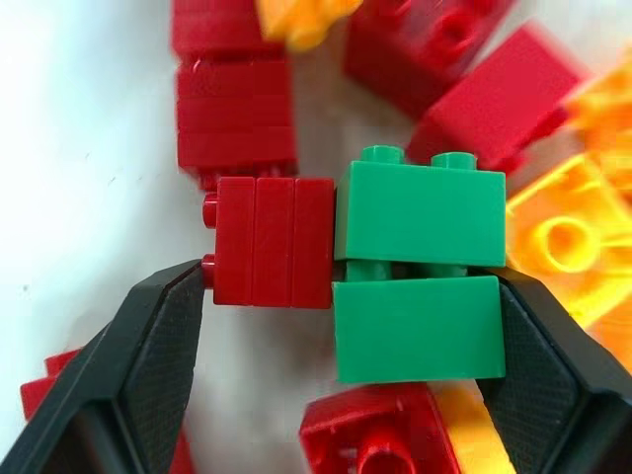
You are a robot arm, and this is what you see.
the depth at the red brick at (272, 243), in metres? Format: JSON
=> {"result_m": 0.091}
